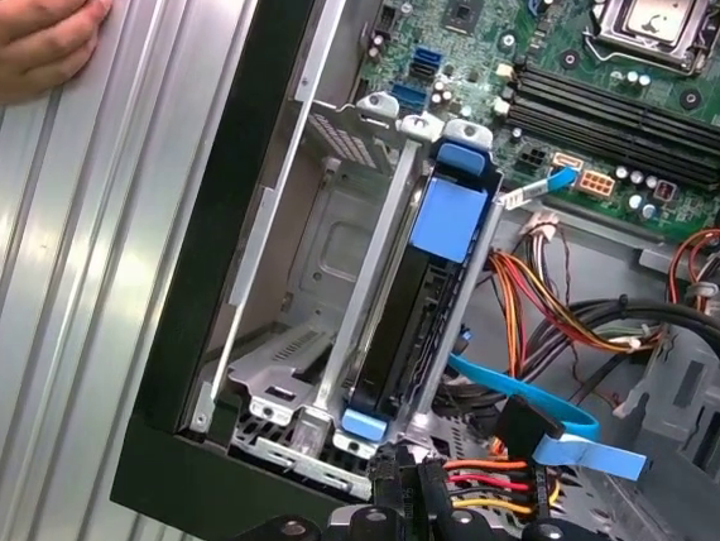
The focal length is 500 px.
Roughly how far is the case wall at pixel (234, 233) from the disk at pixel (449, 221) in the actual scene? 78 millimetres
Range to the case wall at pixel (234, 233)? 178 millimetres
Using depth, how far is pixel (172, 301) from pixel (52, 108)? 285 millimetres
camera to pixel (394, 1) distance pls 323 millimetres
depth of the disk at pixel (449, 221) 185 millimetres
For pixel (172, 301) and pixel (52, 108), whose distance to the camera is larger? pixel (52, 108)
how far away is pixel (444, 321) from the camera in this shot 195 millimetres
